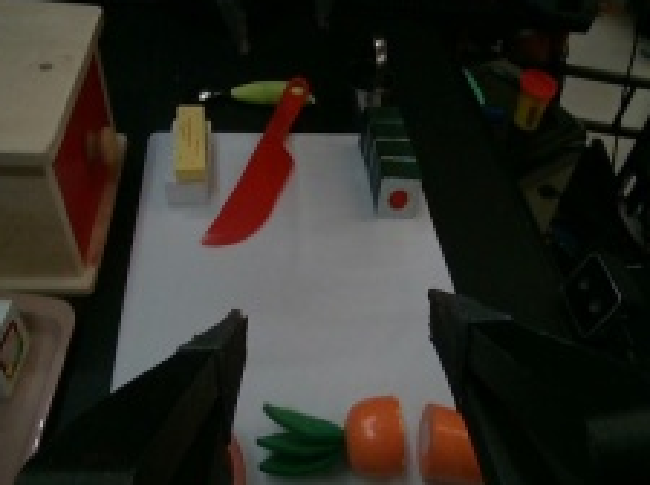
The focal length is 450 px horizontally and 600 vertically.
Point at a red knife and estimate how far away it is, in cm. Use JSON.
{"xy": [252, 197], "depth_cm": 42.2}
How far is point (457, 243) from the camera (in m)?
0.43
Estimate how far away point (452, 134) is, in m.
0.53
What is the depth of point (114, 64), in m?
0.52
